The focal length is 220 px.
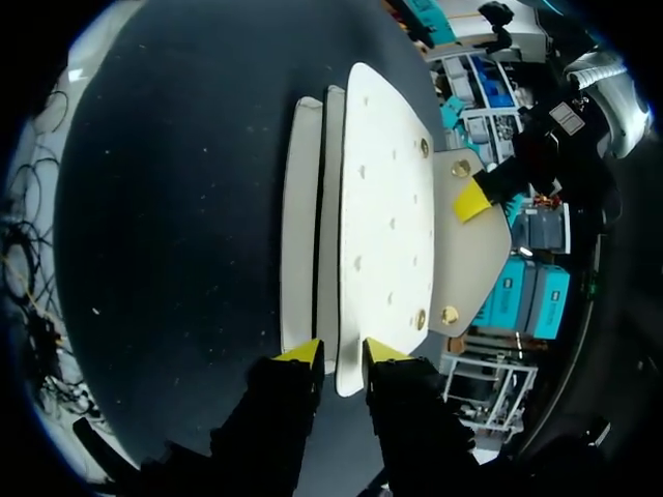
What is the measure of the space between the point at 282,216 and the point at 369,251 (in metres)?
0.061

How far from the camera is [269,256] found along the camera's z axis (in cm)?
13.2

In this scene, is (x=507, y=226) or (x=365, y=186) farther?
(x=507, y=226)

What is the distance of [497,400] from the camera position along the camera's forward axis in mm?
2052

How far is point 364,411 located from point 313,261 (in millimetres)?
226

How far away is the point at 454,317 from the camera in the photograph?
184 mm

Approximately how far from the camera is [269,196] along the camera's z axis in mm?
129

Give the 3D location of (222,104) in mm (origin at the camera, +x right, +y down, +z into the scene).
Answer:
(-72, -92, 93)

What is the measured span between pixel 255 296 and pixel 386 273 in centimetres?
8.3

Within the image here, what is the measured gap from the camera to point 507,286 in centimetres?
84.9

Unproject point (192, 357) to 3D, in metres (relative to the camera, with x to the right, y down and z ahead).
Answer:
(-0.083, 0.055, 0.090)

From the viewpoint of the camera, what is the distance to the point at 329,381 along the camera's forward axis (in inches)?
7.16

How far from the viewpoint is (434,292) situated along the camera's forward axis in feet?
0.658

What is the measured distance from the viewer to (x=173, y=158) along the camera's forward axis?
0.079 m

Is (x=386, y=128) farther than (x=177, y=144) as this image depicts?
Yes

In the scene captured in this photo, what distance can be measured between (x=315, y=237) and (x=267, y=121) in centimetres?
8.9

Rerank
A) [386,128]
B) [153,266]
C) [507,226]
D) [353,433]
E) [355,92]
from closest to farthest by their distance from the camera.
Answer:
[153,266] → [355,92] → [386,128] → [507,226] → [353,433]

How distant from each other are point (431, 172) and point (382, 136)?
0.089 m

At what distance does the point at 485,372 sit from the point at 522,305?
7.078 ft

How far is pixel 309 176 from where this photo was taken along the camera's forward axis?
147 millimetres

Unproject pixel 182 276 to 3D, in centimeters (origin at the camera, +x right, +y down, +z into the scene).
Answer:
(-8.1, 1.0, 9.0)

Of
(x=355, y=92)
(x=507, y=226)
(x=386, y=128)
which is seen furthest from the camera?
(x=507, y=226)
